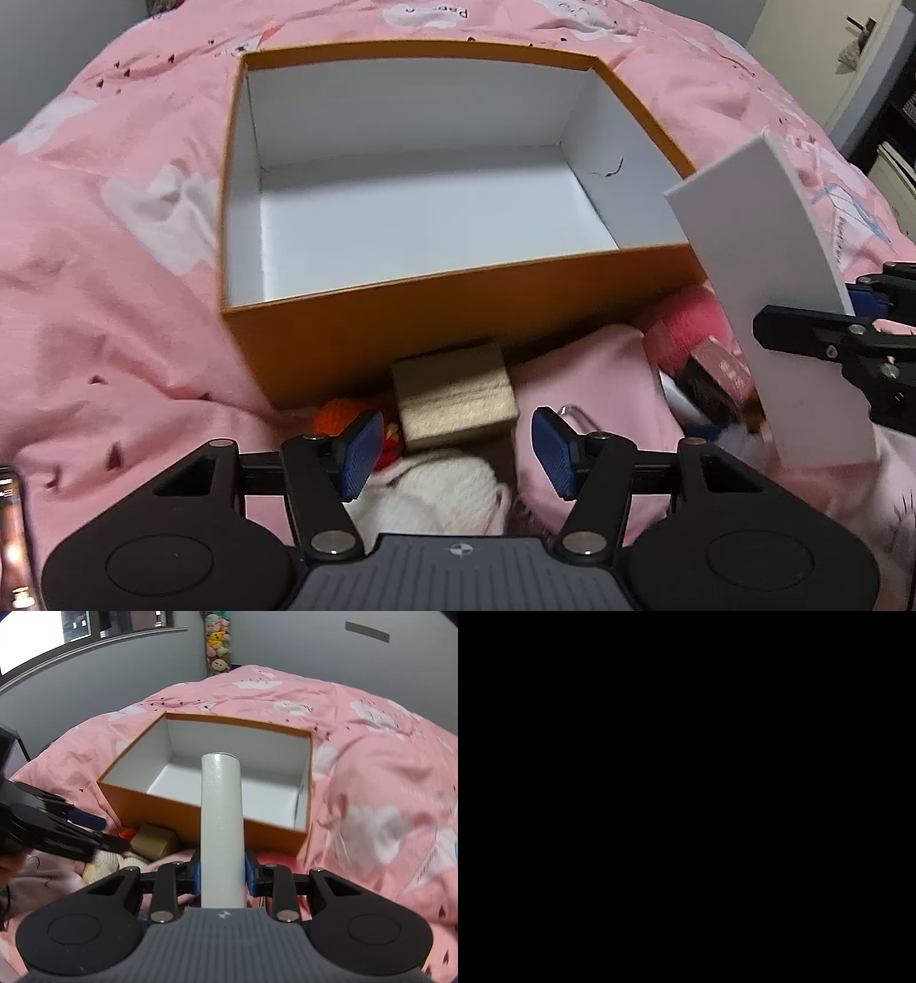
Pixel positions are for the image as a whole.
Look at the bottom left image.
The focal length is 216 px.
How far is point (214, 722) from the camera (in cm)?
38.5
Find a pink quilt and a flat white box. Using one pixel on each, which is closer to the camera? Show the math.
Pink quilt: at (372, 783), depth ≈ 27.9 cm
Flat white box: at (221, 823), depth ≈ 12.7 cm
Compare the depths: 12.7 < 27.9
Closer: flat white box
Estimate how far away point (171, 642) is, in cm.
152.3
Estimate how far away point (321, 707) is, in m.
0.663
